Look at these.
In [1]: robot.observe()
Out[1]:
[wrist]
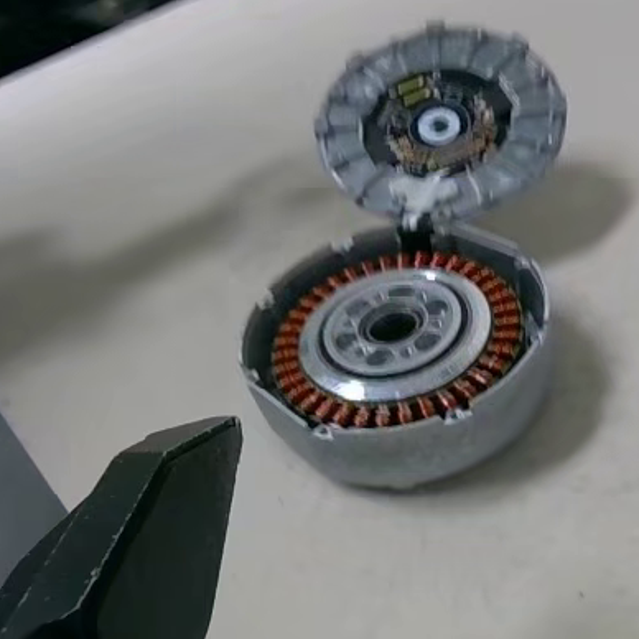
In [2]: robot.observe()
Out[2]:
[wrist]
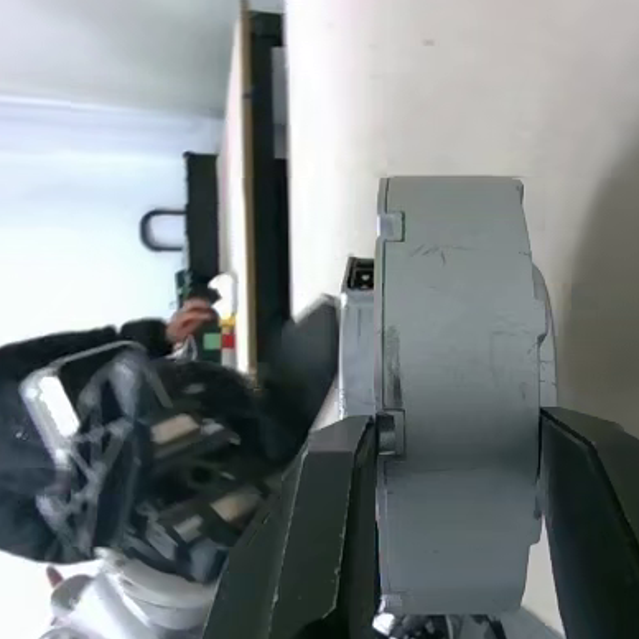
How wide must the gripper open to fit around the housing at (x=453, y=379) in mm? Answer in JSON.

{"result_mm": 24}

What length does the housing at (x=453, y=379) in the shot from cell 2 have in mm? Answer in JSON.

{"result_mm": 78}

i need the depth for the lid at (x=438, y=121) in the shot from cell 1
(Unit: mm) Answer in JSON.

{"result_mm": 240}

